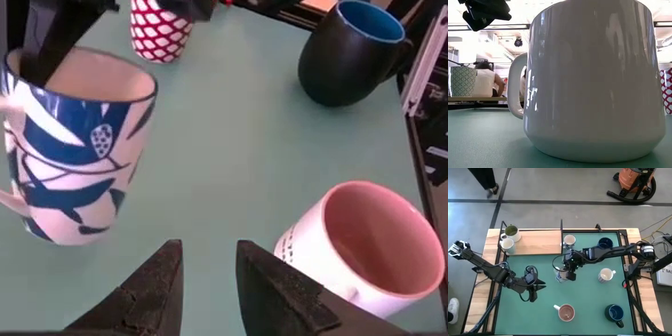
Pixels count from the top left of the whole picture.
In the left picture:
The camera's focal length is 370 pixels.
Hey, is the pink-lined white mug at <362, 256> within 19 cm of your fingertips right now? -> No
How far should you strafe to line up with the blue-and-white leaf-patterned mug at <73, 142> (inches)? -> 2.4 in left
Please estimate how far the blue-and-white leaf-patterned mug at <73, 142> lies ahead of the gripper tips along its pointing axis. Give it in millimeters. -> 82 mm
